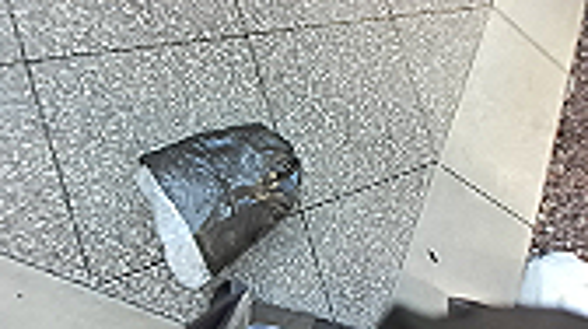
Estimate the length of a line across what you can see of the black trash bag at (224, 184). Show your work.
Physical size ≈ 28.2 cm
Endpoints: (200, 136), (253, 242)
Size in pixels = √((253 − 200)² + (242 − 136)²) = 119 px
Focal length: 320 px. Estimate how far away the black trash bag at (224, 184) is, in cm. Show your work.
Depth = focal length × physical size ÷ size in pixels = 320 × 28.2 ÷ 119 = 75.8 cm
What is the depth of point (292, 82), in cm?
101.1
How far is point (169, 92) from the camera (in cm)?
85.2
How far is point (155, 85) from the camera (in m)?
0.84
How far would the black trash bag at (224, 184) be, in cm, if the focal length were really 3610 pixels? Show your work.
Depth = focal length × physical size ÷ size in pixels = 3610 × 28.2 ÷ 119 = 855.5 cm
